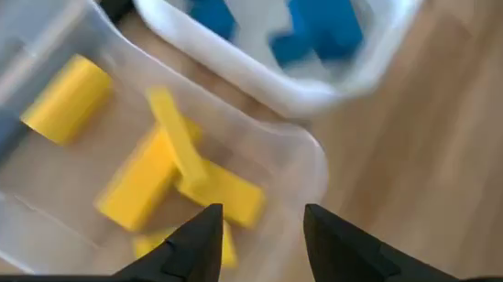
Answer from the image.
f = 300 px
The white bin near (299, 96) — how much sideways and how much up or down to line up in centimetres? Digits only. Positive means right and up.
[3.0, 3.1]
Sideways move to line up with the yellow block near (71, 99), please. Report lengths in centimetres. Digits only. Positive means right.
-12.7
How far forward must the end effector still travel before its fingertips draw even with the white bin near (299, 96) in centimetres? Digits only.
11.4
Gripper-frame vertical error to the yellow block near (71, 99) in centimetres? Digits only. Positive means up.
3.0
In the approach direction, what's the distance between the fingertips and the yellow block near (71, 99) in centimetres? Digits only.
10.9
